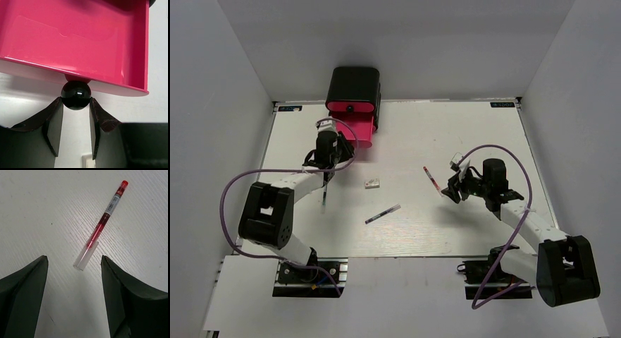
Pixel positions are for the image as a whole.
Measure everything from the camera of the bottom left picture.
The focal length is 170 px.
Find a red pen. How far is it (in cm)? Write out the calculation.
Location: (105, 219)
Opposite edges: (77, 268), (128, 182)
Span in pixels = √((128 − 77)² + (268 − 182)²) = 100 px
True span ≈ 14.2 cm
Distance = focal length × true span ÷ span in pixels = 170 × 14.2 ÷ 100 = 24.1 cm
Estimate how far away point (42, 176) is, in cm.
24.9
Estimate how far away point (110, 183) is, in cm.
24.9
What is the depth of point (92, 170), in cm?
25.3
